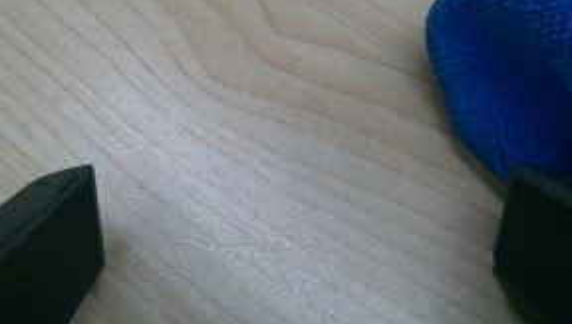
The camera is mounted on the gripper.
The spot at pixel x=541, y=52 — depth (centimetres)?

Approximately 8.6 centimetres.

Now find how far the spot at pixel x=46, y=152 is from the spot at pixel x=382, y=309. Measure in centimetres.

About 9.0 centimetres.

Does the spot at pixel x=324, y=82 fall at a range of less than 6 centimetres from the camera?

no

